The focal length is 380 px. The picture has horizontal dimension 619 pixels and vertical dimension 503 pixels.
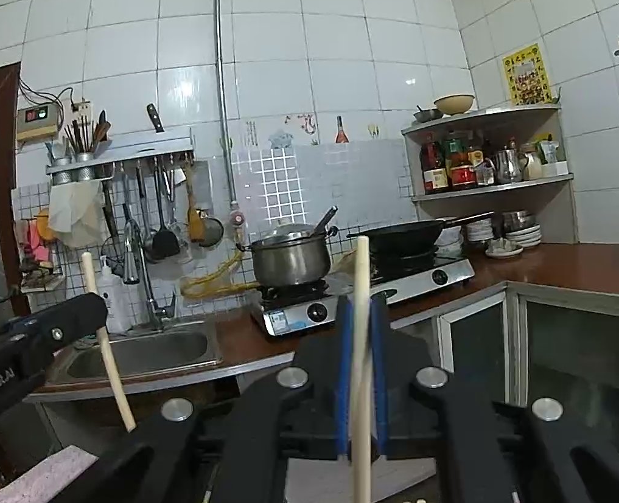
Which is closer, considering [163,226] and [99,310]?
[99,310]

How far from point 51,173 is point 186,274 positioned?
65.5 cm

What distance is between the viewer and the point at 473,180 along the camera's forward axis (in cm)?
148.7

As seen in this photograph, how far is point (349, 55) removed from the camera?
156.6 centimetres

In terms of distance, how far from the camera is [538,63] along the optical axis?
1.339m

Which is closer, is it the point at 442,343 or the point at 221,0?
the point at 442,343

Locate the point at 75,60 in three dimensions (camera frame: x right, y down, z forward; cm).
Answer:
(-101.4, -74.2, 119.3)

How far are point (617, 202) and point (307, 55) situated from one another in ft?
4.914

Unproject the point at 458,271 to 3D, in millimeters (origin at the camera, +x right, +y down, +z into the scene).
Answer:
(488, 74, 1176)

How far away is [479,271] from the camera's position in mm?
1342

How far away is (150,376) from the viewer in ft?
2.798

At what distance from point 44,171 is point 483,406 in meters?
1.609

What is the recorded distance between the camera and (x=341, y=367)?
3.38 inches

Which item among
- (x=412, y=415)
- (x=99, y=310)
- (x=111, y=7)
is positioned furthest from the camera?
(x=111, y=7)

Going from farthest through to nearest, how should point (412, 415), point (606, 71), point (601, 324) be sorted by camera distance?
point (606, 71)
point (601, 324)
point (412, 415)

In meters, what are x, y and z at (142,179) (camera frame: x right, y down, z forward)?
(-0.618, -0.245, 1.258)

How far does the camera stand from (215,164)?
1.416 metres

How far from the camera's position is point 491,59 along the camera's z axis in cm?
161.1

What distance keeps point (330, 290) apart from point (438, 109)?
3.187ft

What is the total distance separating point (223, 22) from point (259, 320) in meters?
1.233

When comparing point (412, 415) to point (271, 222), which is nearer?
point (412, 415)

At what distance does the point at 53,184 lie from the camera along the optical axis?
113.3 centimetres

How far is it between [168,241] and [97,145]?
1.543ft
